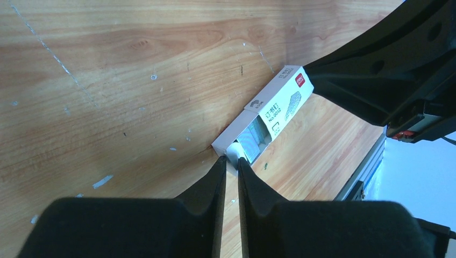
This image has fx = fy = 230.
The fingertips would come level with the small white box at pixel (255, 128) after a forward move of 21mm.
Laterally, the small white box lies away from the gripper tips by 16mm right.
